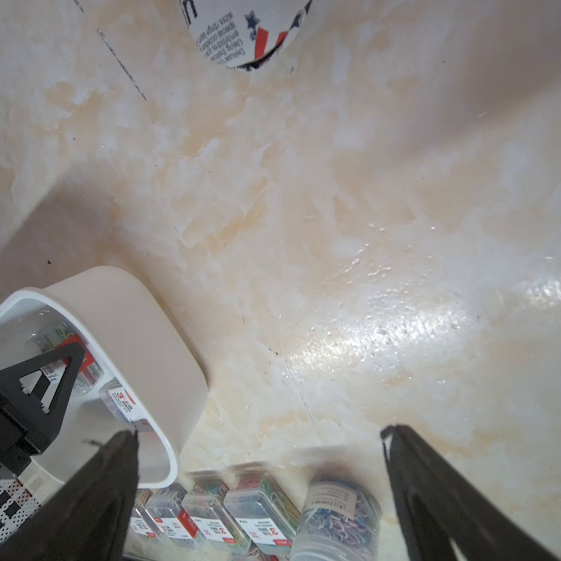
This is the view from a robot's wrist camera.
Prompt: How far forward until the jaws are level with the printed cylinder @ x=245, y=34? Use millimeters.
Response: approximately 84 millimeters

